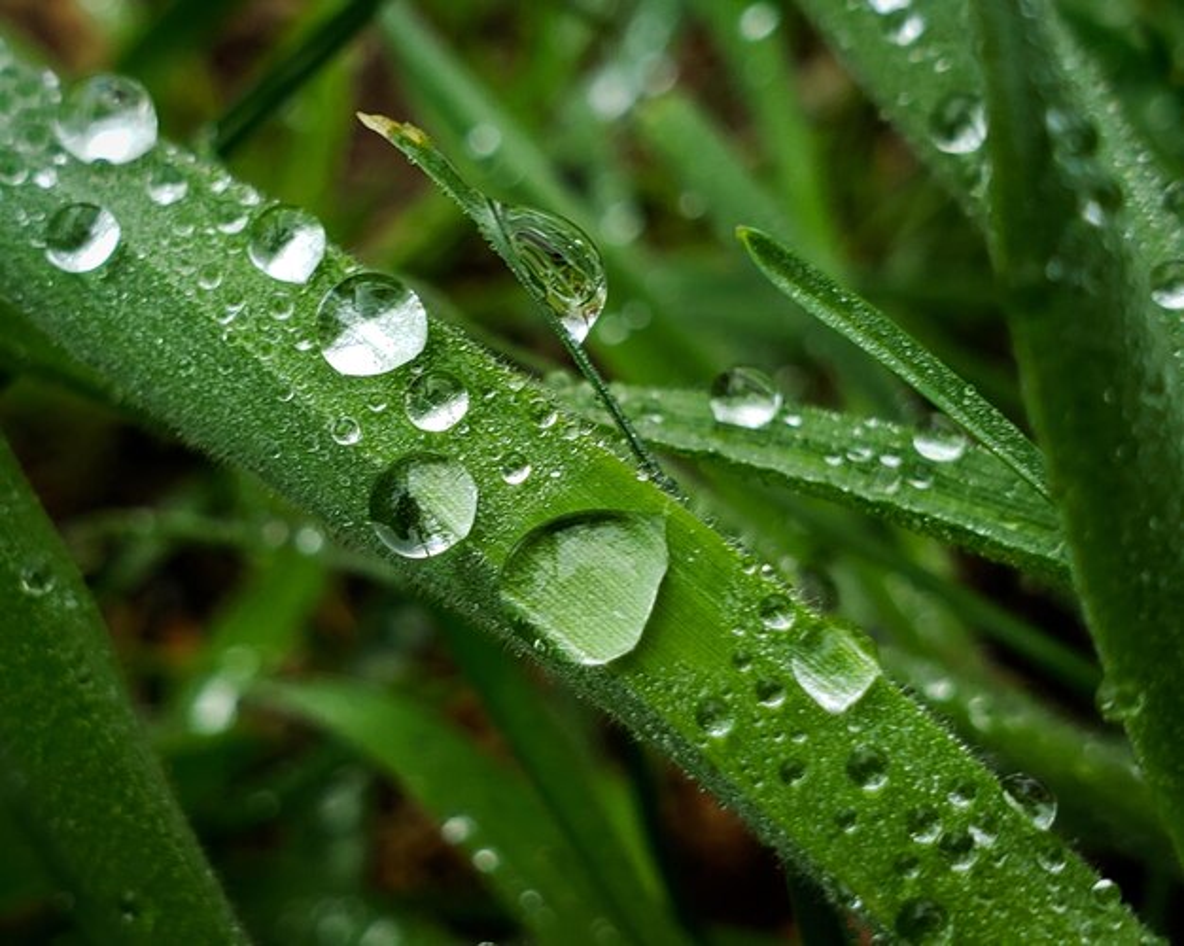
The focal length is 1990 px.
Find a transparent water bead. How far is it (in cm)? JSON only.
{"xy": [589, 581], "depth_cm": 5.5}
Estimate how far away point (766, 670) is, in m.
0.05
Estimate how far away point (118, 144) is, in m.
0.06
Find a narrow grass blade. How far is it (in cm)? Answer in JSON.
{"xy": [895, 352], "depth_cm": 5.9}
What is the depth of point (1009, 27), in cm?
4.6
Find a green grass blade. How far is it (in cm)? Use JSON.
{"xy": [865, 473], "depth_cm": 6.3}
